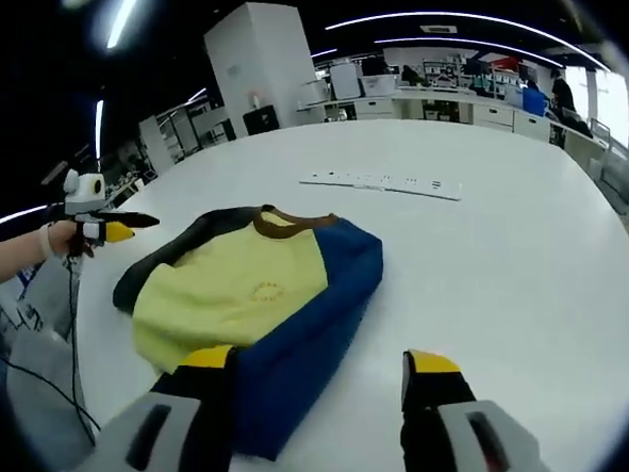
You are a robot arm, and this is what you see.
Depth reading at the spot at pixel (356,80)? Report lengths in meters. roughly 1.827 m
Estimate depth: the pale strip at (384,183). Report lengths in meters. roughly 0.352 m
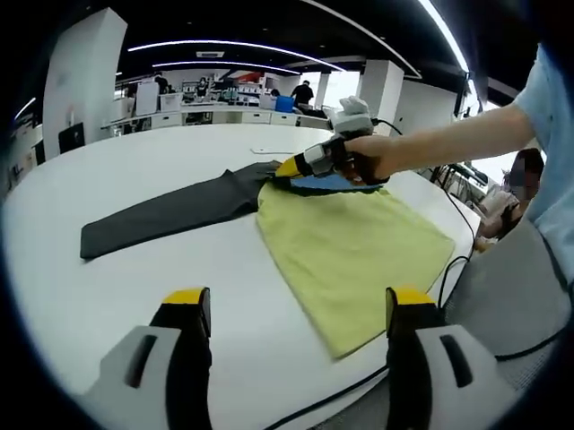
Depth reading at the blue sleeve at (327,183)? Report lengths in meters. roughly 0.389 m
Estimate depth: the spot at pixel (410,109). Report lengths in meters. roughly 3.942 m
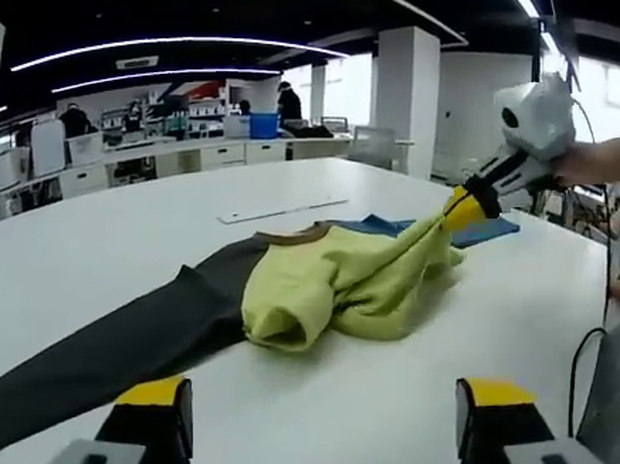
Depth reading at the thin white strip at (275,210)? Report lengths in meters. roughly 0.598 m
Estimate depth: the spot at pixel (300,331). Report lengths in meters. roughly 0.237 m
